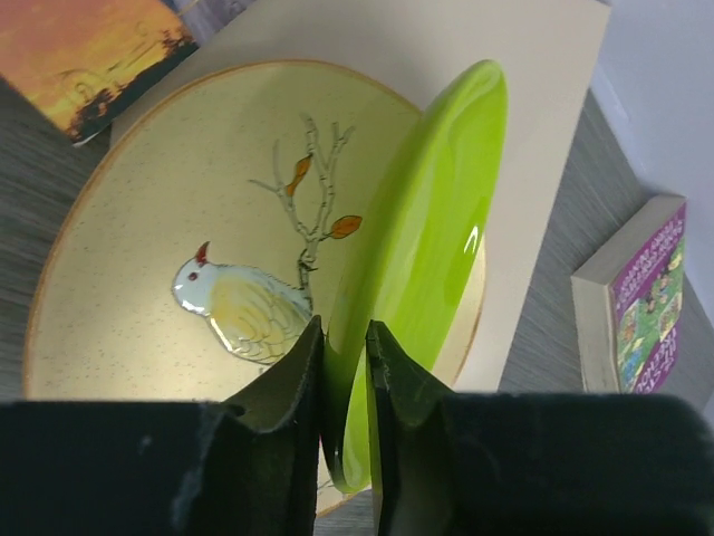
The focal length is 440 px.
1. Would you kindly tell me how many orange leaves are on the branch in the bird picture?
Two
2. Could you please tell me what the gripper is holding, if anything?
A lime green dish
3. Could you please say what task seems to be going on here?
Moving a dish, perhaps to stack or unstack it
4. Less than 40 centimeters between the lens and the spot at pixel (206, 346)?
yes
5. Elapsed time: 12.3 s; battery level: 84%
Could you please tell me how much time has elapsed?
12.3 s
